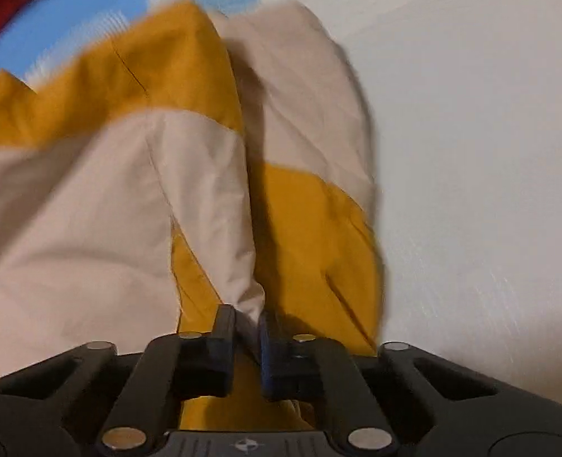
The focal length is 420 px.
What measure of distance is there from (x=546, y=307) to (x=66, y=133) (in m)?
0.235

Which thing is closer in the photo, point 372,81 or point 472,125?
point 472,125

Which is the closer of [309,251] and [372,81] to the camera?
[309,251]

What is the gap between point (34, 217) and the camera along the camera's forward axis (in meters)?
0.197

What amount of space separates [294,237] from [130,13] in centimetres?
36.3

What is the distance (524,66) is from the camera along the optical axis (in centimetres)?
18.2

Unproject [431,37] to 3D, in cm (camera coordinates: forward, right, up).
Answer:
(21.3, 8.8, 10.9)

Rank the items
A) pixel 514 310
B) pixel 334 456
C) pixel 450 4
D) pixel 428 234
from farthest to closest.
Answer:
pixel 450 4
pixel 428 234
pixel 514 310
pixel 334 456

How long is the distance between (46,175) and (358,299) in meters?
0.164

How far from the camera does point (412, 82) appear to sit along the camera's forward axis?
0.207 metres

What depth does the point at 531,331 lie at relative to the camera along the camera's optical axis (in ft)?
0.453

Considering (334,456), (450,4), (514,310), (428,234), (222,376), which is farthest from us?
(450,4)

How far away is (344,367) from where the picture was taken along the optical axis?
0.084 m

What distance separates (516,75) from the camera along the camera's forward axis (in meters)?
0.183

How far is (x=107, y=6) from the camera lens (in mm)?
426

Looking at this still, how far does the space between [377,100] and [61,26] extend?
49.6 centimetres

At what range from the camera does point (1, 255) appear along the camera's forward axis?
0.652 ft

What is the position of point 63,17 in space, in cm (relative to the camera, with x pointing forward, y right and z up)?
(49.5, -31.3, 30.9)

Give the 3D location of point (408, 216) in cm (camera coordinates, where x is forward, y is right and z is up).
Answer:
(17.8, 5.6, 0.5)

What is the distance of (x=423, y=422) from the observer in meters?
0.065

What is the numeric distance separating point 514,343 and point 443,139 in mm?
101

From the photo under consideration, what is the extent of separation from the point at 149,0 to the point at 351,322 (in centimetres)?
39.4

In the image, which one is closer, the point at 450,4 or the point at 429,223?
the point at 429,223
